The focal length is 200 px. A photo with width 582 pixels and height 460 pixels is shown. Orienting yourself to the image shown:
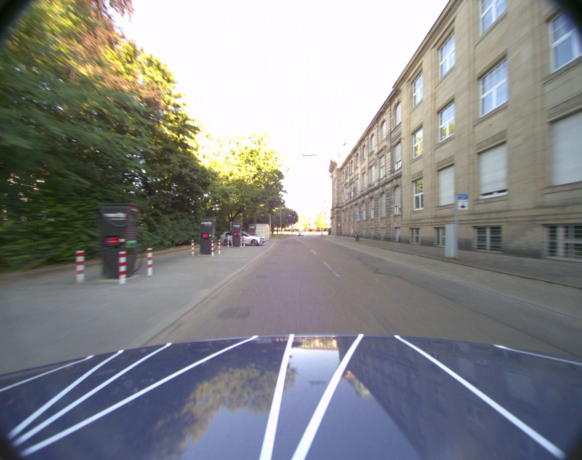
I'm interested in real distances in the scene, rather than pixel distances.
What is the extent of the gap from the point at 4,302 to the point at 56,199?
415cm

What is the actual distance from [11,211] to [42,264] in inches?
75.3

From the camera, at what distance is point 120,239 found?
6096mm

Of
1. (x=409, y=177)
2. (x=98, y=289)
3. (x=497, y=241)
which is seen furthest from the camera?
(x=409, y=177)

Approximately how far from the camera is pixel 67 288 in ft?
19.1

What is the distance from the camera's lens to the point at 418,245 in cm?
1716

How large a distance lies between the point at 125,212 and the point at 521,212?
51.1 feet

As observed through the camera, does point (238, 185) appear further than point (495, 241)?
Yes

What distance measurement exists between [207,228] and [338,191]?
1558 inches

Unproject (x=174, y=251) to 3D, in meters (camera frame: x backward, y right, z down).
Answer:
(-14.65, -8.45, 1.33)

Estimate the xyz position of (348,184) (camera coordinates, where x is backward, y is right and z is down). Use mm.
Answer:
(-40892, 11214, -9463)

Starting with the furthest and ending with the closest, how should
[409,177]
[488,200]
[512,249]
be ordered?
[409,177] → [488,200] → [512,249]

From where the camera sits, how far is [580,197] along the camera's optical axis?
290 inches

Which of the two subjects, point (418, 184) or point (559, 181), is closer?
point (559, 181)

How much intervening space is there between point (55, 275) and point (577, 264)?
60.4ft

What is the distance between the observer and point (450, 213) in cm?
1363

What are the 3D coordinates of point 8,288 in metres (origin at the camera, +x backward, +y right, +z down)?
(-5.64, -7.84, 1.56)

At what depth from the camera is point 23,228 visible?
6700 millimetres

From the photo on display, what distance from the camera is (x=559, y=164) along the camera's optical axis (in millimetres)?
8121

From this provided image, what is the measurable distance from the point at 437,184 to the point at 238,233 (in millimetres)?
16593

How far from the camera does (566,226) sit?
756 cm

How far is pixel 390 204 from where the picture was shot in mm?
22327

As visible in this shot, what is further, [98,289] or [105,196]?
[105,196]
